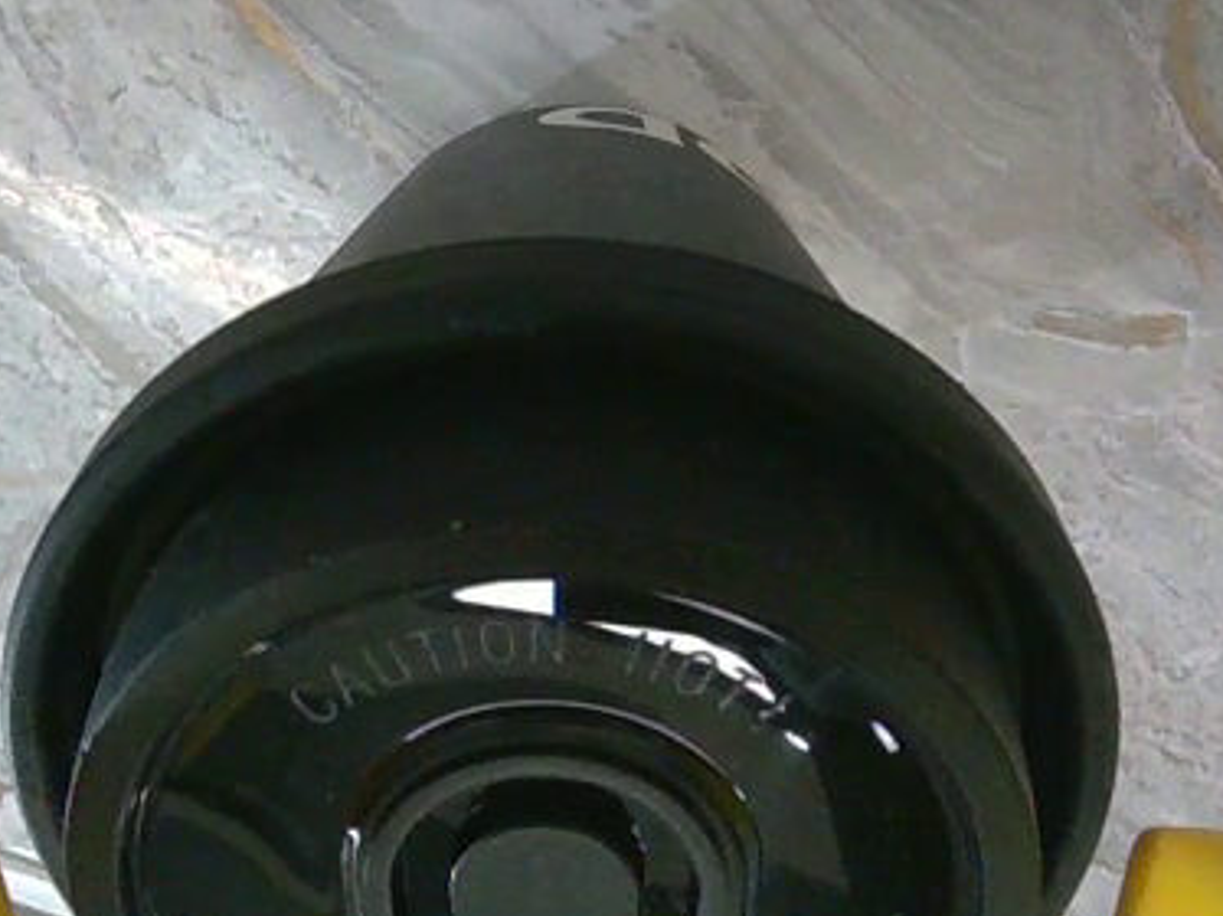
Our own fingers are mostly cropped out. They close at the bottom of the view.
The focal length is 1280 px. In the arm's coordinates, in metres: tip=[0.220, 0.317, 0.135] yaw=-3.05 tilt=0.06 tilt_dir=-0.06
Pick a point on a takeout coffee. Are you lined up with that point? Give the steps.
Takeout coffee: at (570, 711)
Where the gripper would land: (568, 900)
Error right in the image ≈ 0.001 m
Error up in the image ≈ 0.020 m
Image right, in the arm's axes = (cos(yaw), sin(yaw)) = (cos(-3.05), sin(-3.05)) = (-0.996, -0.091)
Image up, in the arm's axes = (-sin(yaw), cos(yaw)) = (0.091, -0.996)
Move = error right × image right + error up × image up = 0.001 × (-0.996, -0.091) + 0.020 × (0.091, -0.996) = (0.001, -0.020) m
New position = tip + move = (0.220, 0.317) + (0.001, -0.020) = (0.221, 0.297) m
Length of the move = √(0.001² + (-0.020)²) = 0.02002 m
Lined up (within 0.02 m)? 0.02002 ≥ 0.02, so no
